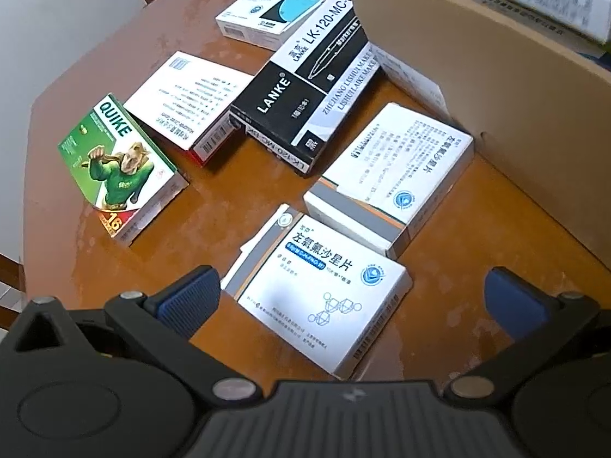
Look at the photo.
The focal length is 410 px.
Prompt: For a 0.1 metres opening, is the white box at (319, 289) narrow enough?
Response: yes

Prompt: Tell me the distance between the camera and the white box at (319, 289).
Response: Depth: 0.179 metres.

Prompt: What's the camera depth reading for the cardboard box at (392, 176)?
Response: That's 0.205 metres.

